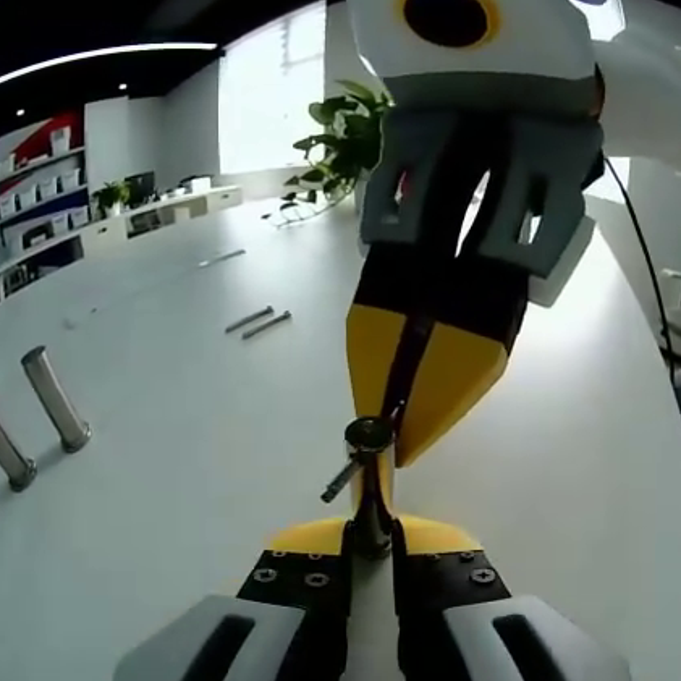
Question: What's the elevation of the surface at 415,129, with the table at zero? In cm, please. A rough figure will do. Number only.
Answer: 14

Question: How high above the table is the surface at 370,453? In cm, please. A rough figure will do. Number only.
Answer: 6

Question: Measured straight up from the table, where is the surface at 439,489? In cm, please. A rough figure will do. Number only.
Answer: 0

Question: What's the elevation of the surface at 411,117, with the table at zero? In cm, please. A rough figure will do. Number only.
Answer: 15

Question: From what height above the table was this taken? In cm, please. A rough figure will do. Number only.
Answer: 13

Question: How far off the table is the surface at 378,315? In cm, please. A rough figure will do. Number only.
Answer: 8

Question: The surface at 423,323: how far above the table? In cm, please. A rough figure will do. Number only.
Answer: 8

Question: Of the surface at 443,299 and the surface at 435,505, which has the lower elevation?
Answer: surface at 435,505

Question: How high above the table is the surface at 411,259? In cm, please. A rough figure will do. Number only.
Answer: 10

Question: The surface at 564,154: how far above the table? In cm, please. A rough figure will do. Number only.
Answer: 14

